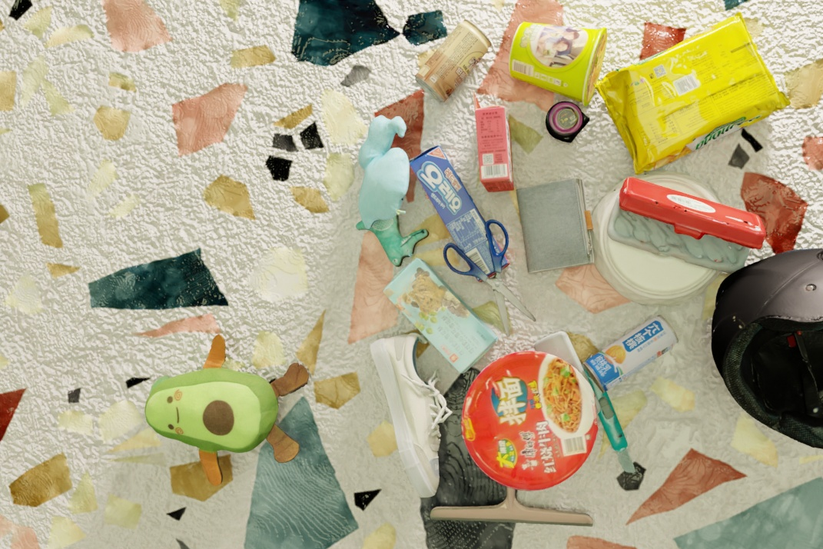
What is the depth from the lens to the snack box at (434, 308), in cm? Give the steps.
Edges: (397, 274), (481, 357)
Actual size parallel to the image plane ~ 17.8 cm
Size in pixels = sqrt((481 - 397)**2 + (357 - 274)**2) = 118 px
Focal length ~ 710 px
Depth = focal length * actual size / size in pixels = 710 * 17.8 / 118 = 107.1 cm
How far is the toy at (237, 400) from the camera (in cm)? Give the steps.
Edges: (153, 383), (307, 383)
Actual size parallel to the image plane ~ 23.3 cm
Size in pixels = 307 - 153 = 154 px
Depth = focal length * actual size / size in pixels = 710 * 23.3 / 154 = 107.4 cm
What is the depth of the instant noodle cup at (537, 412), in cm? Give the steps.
Edges: (530, 350), (530, 490)
Actual size parallel to the image plane ~ 20.1 cm
Size in pixels = 490 - 350 = 140 px
Depth = focal length * actual size / size in pixels = 710 * 20.1 / 140 = 101.9 cm
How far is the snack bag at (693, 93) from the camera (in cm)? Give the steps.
Edges: (615, 127), (763, 59)
Actual size parallel to the image plane ~ 23.3 cm
Size in pixels = sqrt((763 - 615)**2 + (127 - 59)**2) = 163 px
Depth = focal length * actual size / size in pixels = 710 * 23.3 / 163 = 101.5 cm
